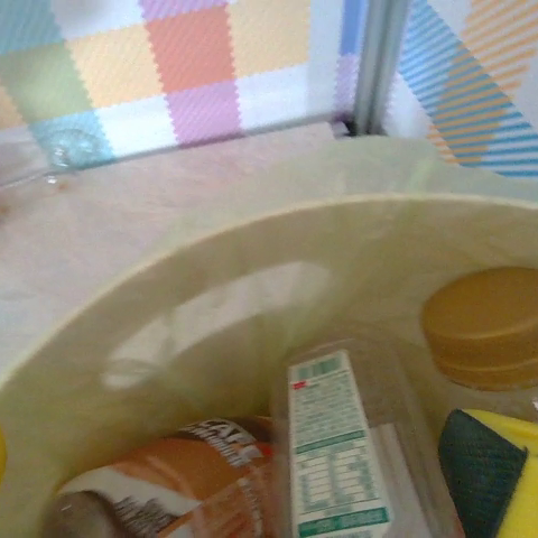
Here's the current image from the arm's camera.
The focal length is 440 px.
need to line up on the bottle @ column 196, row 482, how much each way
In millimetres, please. 8 mm to the left and 54 mm down.
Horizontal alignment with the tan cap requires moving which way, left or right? Right.
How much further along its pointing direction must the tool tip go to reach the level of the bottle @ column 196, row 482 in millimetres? 31 mm.
